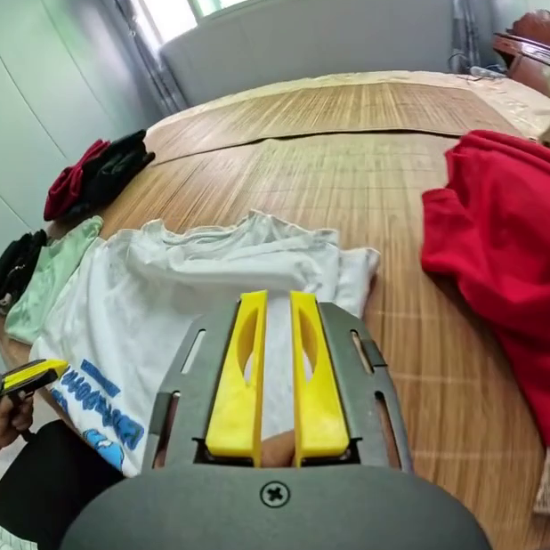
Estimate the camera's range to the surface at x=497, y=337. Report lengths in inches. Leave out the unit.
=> 9.9
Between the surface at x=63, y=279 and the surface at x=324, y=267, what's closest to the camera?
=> surface at x=324, y=267
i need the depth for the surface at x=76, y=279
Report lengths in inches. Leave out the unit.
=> 24.0
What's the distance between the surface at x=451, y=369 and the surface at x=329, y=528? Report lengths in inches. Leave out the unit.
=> 12.4
